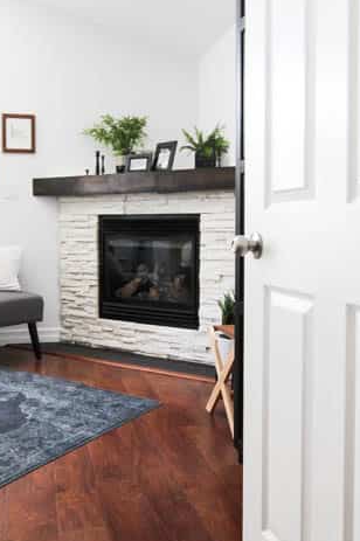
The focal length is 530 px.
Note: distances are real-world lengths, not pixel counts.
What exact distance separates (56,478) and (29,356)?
2017 mm

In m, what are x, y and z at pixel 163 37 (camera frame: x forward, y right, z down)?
(4.27, -0.14, -1.97)

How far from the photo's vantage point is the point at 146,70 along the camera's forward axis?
4458 mm

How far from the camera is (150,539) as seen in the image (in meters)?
1.65

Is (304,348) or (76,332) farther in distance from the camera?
(76,332)

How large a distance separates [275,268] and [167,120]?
11.8 ft

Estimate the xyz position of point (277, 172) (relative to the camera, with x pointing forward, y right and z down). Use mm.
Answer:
(1176, 219, -225)

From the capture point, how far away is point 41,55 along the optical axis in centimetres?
424

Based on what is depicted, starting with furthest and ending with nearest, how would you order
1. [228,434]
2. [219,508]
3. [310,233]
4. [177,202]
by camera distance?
[177,202], [228,434], [219,508], [310,233]

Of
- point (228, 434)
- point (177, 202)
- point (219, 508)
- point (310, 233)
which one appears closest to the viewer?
point (310, 233)

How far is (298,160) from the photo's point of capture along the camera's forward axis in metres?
1.09

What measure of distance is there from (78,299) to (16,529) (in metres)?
2.66

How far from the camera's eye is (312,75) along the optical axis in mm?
1028

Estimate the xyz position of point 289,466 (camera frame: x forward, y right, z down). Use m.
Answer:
(1.16, 0.23, 0.41)

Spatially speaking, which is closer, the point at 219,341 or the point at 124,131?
the point at 219,341

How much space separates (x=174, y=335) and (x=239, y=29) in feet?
7.33

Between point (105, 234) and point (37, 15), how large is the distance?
6.39 ft

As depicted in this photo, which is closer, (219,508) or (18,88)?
(219,508)

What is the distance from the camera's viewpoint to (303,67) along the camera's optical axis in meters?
1.05

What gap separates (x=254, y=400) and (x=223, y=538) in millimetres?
592

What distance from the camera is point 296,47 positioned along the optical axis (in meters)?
1.08

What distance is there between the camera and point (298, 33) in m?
1.06

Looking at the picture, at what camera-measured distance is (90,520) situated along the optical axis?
1754 millimetres
